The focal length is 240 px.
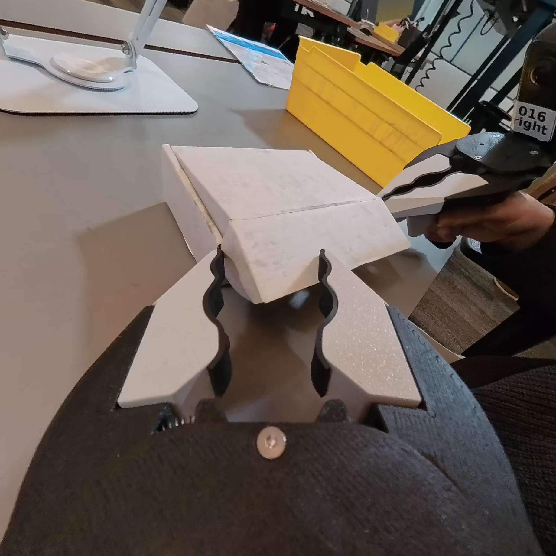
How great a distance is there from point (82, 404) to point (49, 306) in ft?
0.41

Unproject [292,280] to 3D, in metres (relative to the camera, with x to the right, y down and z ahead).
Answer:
(0.008, 0.001, 0.136)

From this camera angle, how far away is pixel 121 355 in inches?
2.85

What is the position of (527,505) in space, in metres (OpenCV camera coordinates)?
(0.161, 0.147, 0.161)

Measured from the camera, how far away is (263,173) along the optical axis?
187 millimetres

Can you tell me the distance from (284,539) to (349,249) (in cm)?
14.9

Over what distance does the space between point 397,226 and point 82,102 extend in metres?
0.35

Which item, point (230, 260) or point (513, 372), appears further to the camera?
point (513, 372)

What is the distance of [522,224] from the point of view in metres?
0.28

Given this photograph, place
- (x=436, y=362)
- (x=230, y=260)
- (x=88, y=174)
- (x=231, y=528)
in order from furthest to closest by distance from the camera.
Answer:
1. (x=88, y=174)
2. (x=230, y=260)
3. (x=436, y=362)
4. (x=231, y=528)

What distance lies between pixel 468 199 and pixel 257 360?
0.736 ft

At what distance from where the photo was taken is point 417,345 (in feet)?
0.25

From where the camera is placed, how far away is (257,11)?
6.750 feet

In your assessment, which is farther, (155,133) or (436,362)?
(155,133)

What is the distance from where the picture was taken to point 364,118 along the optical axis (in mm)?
379

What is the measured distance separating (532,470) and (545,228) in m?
0.27

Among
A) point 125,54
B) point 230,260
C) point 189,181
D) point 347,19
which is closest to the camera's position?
point 230,260

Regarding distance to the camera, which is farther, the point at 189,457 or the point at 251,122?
the point at 251,122

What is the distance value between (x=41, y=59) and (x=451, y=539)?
0.47m

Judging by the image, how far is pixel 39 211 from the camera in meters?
0.18

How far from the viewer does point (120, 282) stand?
0.17m

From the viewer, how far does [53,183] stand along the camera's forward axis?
0.636 feet

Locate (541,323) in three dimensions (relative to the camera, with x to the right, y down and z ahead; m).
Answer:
(0.370, 0.063, 0.348)
